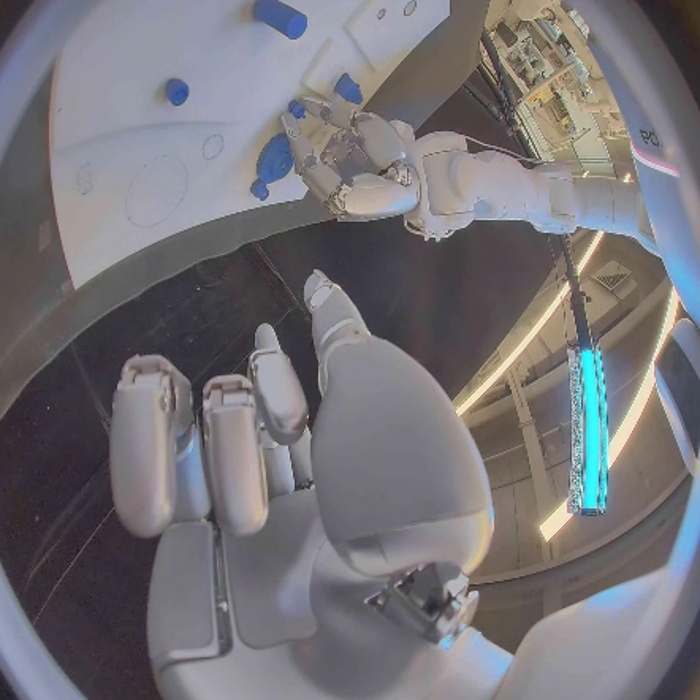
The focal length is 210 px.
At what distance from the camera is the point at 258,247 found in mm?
924

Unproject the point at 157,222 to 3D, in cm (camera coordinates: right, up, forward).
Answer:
(-18.8, 10.5, 14.4)

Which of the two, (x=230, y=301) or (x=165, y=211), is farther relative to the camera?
(x=230, y=301)

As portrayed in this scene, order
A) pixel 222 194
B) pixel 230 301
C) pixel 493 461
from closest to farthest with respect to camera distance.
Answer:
pixel 222 194
pixel 230 301
pixel 493 461

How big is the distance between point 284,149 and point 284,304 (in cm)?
77.2

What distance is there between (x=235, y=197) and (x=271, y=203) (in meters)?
0.101

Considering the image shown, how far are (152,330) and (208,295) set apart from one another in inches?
9.31

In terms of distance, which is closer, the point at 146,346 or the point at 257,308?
the point at 146,346

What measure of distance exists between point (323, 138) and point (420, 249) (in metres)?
0.608

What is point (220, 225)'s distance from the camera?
244 millimetres

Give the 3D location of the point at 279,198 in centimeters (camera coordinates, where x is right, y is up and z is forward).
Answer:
(-11.9, 21.3, 32.5)

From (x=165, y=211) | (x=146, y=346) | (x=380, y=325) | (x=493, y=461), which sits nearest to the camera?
(x=165, y=211)

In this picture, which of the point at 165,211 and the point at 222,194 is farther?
the point at 222,194

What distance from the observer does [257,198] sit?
0.890ft

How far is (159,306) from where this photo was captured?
54.3cm

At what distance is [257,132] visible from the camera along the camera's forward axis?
0.172 m

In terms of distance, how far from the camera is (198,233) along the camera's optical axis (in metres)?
0.215

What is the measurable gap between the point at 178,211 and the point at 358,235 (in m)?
0.732

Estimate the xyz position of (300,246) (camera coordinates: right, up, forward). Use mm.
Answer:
(-218, 373, 896)

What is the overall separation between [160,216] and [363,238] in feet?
2.480

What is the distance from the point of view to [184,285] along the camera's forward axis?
0.627 metres

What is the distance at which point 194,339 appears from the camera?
2.012ft

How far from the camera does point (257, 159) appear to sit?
8.08 inches
